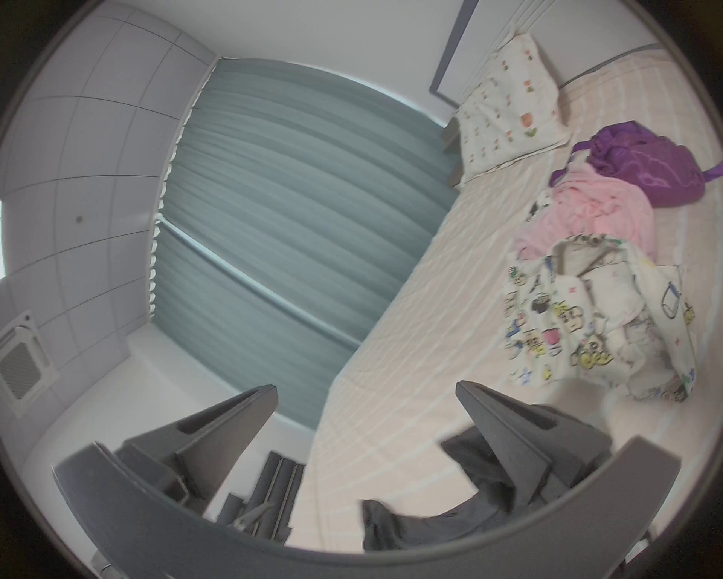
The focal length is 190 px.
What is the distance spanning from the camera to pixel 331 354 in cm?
172.7

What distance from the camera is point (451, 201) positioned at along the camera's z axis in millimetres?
1258

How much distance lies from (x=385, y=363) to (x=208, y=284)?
1863 mm

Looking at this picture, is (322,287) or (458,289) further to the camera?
(322,287)

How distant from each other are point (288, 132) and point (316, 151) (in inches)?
11.50

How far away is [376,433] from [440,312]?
16.65 inches

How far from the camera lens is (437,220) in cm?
130.8

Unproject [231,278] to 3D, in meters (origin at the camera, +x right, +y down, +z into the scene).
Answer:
(-1.192, -0.101, 1.590)

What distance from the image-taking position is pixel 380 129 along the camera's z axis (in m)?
1.137

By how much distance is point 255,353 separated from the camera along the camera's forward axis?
1825 millimetres

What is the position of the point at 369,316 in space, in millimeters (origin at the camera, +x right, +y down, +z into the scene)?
(76, 222, 1592)

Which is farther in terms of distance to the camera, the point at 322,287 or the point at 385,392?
the point at 322,287

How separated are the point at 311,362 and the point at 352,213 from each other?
1.373 metres

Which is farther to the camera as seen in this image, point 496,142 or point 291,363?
point 291,363

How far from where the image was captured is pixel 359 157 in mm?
1212

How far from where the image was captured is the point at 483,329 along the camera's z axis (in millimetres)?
375

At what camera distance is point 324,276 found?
1513mm

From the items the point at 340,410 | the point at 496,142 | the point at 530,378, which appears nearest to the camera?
the point at 530,378

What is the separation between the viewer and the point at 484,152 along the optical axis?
64.5cm

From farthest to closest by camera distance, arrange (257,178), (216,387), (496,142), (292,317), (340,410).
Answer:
(216,387), (292,317), (257,178), (340,410), (496,142)

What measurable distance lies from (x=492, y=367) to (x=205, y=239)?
2157 mm

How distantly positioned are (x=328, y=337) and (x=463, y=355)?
54.96 inches

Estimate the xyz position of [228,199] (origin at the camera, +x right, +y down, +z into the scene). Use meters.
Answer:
(-1.115, -0.757, 1.365)
